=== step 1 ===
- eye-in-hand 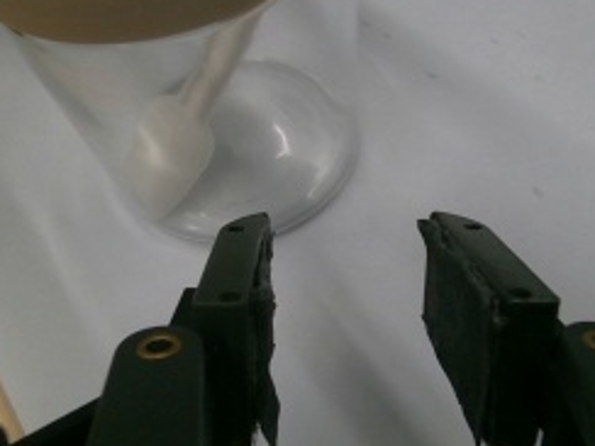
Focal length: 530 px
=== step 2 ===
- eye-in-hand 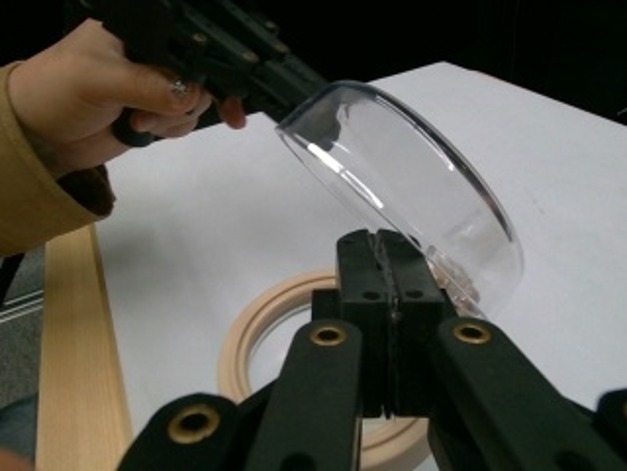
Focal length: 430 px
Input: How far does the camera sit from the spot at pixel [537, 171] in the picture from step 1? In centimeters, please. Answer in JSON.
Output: {"result_cm": 15.5}
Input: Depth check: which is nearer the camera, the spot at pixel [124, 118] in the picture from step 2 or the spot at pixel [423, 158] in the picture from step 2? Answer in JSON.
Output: {"result": "spot at pixel [423, 158] in the picture from step 2"}
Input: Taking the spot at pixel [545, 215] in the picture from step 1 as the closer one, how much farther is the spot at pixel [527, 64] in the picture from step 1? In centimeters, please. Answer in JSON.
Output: {"result_cm": 2.8}
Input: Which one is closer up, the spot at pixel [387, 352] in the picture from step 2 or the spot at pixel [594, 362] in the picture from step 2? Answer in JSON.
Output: {"result": "spot at pixel [387, 352] in the picture from step 2"}
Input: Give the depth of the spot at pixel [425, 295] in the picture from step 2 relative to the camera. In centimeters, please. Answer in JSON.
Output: {"result_cm": 7.6}
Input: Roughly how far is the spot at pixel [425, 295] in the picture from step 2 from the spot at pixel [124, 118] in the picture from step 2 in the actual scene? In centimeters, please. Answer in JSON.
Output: {"result_cm": 23.5}
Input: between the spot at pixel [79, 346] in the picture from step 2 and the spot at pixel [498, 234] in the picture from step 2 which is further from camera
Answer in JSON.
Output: {"result": "spot at pixel [79, 346] in the picture from step 2"}
